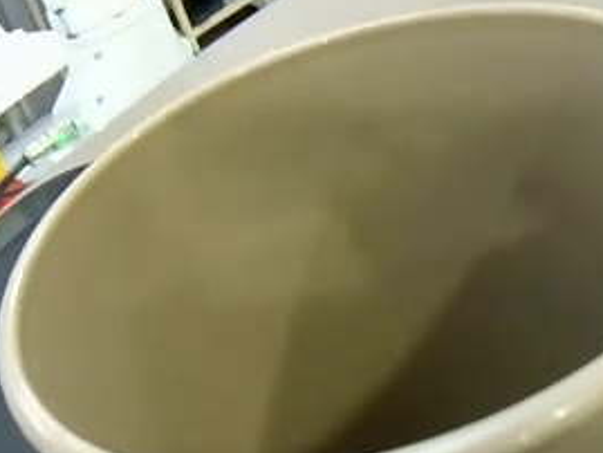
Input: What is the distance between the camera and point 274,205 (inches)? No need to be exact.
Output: Close to 5 in.
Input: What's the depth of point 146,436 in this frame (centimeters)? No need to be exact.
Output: Point 146,436 sits about 10 cm away.
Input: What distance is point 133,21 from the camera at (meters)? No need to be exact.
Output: The depth is 0.76 m.
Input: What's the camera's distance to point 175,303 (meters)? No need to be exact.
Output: Roughly 0.11 m.
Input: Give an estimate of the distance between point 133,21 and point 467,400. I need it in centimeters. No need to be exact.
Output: Looks like 69 cm.
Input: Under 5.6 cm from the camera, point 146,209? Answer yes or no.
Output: no
